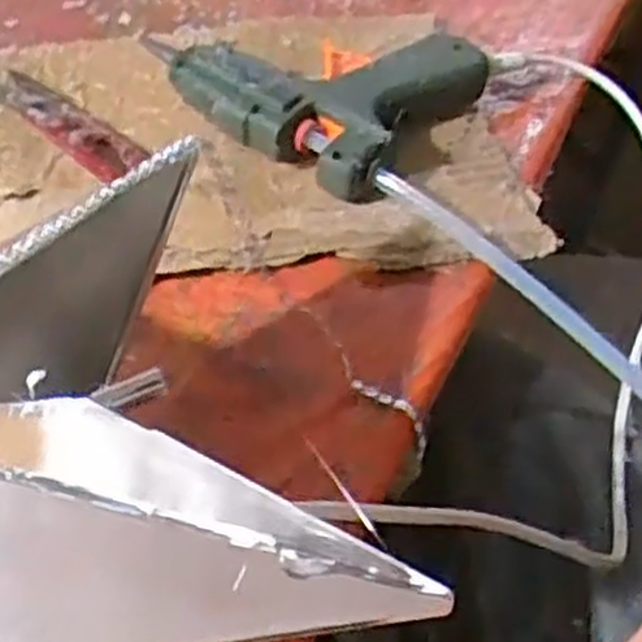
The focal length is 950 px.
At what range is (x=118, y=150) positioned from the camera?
414mm

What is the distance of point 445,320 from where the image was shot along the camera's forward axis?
35.9 centimetres

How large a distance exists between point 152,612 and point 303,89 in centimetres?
26.0

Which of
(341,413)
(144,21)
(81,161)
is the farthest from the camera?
(144,21)

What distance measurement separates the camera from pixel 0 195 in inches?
15.59

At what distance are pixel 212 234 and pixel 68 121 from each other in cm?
10.2

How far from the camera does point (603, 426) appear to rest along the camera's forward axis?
45.0cm

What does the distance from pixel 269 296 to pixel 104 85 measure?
6.03 inches

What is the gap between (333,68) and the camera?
433 millimetres

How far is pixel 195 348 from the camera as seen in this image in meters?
0.346

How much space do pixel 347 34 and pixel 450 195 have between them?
13.9 centimetres

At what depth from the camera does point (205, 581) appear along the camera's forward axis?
0.197 metres

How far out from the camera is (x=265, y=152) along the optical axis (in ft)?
1.336

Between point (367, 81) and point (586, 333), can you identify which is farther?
point (367, 81)

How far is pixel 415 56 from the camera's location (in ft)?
1.418

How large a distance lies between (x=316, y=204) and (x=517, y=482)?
15.3 cm

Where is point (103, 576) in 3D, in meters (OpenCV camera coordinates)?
(-0.045, 0.053, 0.196)

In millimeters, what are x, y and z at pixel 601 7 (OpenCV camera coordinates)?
(172, -193, 582)

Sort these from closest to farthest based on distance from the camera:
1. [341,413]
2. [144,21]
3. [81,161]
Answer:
[341,413]
[81,161]
[144,21]

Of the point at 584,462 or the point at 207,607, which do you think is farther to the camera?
the point at 584,462

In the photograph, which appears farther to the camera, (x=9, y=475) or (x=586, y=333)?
(x=586, y=333)

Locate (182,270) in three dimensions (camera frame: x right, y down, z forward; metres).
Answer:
(-0.054, -0.020, 0.369)

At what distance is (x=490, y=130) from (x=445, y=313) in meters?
0.124
